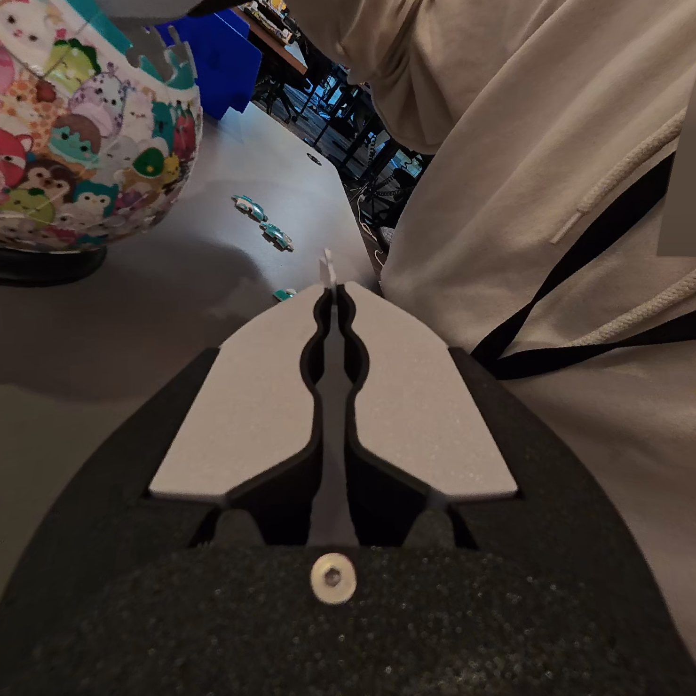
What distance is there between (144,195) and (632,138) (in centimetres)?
26.5

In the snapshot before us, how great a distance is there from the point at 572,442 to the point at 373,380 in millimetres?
204

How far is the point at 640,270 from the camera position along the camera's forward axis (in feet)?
0.70

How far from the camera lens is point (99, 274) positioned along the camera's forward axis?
19.8 cm

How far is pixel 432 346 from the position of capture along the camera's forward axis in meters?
0.10

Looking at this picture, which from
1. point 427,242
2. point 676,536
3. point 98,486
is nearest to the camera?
point 98,486

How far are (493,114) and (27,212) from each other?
11.79 inches

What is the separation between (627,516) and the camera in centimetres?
21.5

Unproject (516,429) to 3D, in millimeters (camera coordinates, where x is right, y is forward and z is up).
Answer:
(33, 77, -15)

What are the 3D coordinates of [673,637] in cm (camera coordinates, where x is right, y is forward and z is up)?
(4.0, 5.2, -3.6)

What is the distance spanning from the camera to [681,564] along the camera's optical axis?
19.8 centimetres

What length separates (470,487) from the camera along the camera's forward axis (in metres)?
0.07

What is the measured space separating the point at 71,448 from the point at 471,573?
14.8 cm

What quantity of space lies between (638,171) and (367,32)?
0.23m

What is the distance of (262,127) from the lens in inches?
23.63

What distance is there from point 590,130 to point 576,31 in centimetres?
7.2

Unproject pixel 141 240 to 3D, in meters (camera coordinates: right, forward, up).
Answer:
(-0.134, 0.236, 0.071)

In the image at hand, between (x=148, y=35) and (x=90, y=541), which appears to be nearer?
(x=90, y=541)

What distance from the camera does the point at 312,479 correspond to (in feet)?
0.25

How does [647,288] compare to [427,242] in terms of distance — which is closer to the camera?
[647,288]

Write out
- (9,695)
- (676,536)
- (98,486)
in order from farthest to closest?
(676,536), (98,486), (9,695)

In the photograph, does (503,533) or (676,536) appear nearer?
(503,533)

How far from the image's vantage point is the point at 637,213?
215mm
